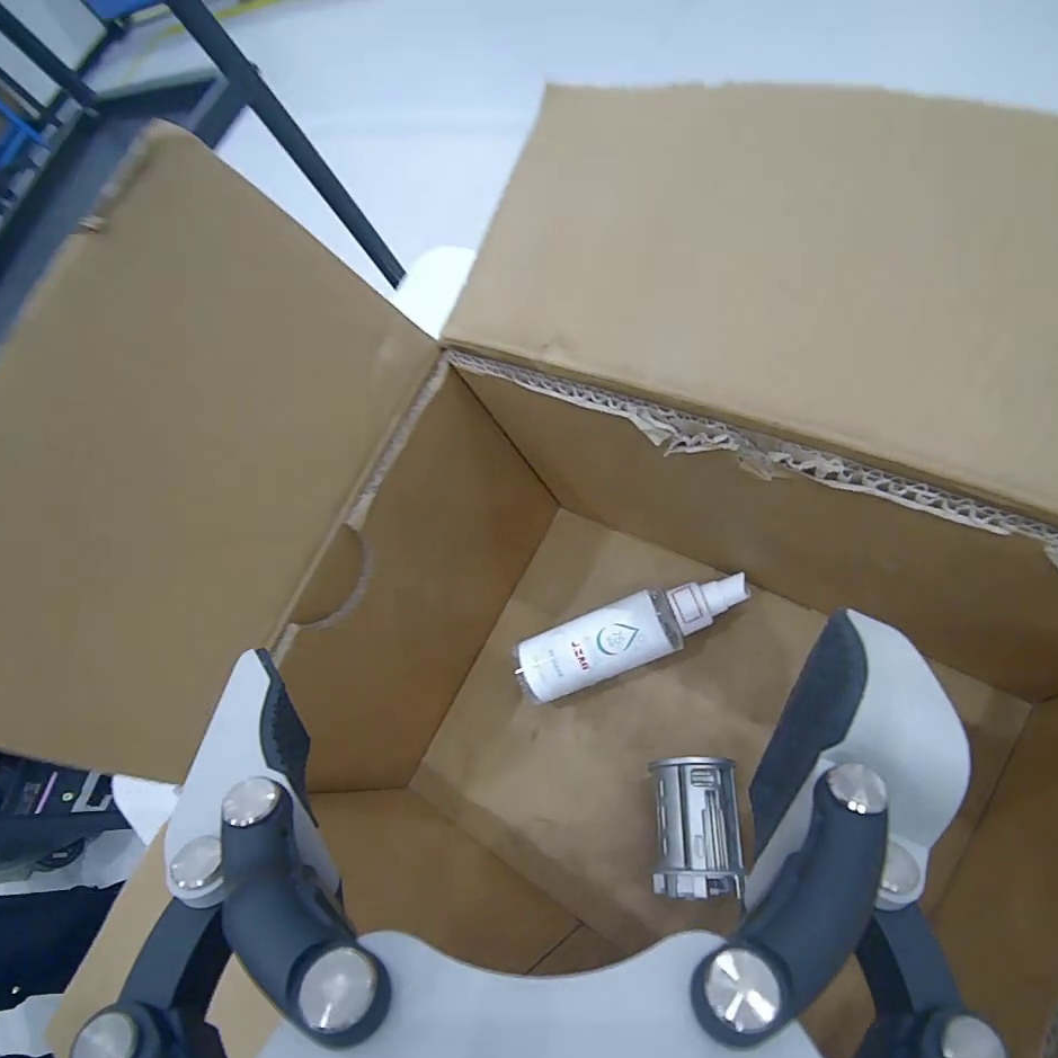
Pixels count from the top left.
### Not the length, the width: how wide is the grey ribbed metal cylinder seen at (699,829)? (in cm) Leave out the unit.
3.8

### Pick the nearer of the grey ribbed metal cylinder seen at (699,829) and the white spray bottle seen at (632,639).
grey ribbed metal cylinder

